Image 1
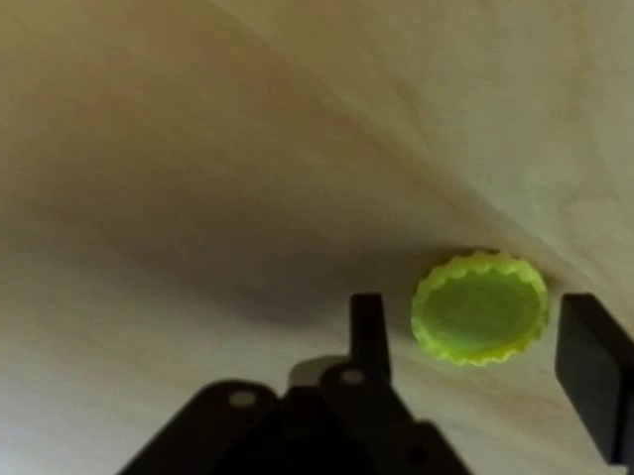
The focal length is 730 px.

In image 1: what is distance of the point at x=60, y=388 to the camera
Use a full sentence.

The point at x=60, y=388 is at a depth of 193 mm.

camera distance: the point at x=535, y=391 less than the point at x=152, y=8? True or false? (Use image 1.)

False.

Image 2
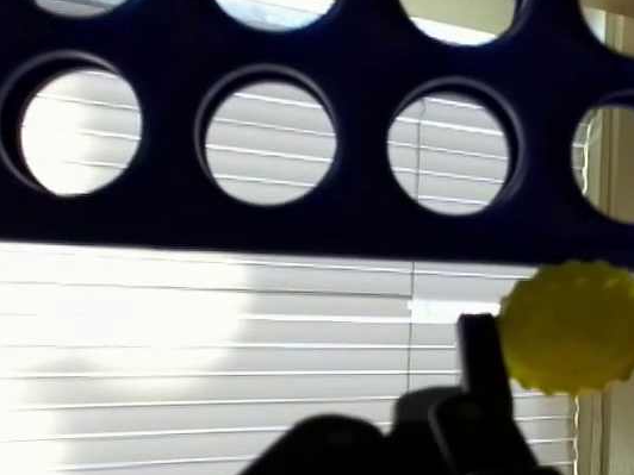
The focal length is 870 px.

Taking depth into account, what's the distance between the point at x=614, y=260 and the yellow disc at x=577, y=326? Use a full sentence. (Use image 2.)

distance from the point at x=614, y=260 to the yellow disc at x=577, y=326 is roughly 18 mm

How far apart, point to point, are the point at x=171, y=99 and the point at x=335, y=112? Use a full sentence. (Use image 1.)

Measured in 3D, the distance from the point at x=171, y=99 to the point at x=335, y=112 is 32 mm.

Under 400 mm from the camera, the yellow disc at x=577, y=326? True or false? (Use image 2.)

True.

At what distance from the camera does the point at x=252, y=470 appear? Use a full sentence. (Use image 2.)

The z-distance from the camera to the point at x=252, y=470 is 111 mm.

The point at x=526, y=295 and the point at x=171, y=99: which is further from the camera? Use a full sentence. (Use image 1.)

Of the two, the point at x=526, y=295 and the point at x=171, y=99, the farther is the point at x=526, y=295.

